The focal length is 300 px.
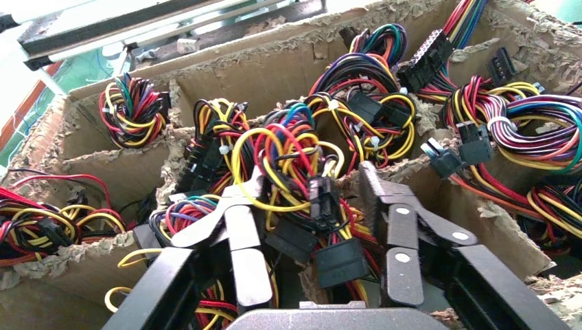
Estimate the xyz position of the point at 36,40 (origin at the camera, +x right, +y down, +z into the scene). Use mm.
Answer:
(-746, -371, 860)

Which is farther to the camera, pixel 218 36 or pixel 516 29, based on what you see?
pixel 218 36

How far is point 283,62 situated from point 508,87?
0.184 meters

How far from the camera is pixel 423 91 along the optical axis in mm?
224

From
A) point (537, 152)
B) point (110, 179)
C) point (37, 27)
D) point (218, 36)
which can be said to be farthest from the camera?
point (218, 36)

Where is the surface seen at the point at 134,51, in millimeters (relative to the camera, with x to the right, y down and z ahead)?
(-841, -617, 1575)

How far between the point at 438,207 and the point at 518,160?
0.052 meters

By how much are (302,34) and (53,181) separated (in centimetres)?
23.9

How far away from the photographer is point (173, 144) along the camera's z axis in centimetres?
23.2

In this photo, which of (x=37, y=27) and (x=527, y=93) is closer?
(x=527, y=93)

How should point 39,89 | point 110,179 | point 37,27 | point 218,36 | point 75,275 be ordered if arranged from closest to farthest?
point 75,275 < point 110,179 < point 37,27 < point 218,36 < point 39,89

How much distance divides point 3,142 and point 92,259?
2767 millimetres

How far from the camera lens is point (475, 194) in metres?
0.154

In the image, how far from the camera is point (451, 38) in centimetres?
24.6

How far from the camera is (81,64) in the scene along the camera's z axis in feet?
7.798

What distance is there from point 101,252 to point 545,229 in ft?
0.829

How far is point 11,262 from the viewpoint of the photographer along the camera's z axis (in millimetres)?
176

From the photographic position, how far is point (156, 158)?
0.240m

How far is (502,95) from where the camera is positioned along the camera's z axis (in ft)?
0.668

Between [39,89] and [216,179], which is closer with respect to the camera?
[216,179]

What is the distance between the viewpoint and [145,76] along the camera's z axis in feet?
0.920

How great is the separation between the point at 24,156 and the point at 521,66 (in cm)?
37.6

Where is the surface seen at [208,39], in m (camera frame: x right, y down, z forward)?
(-0.440, -0.671, 1.552)
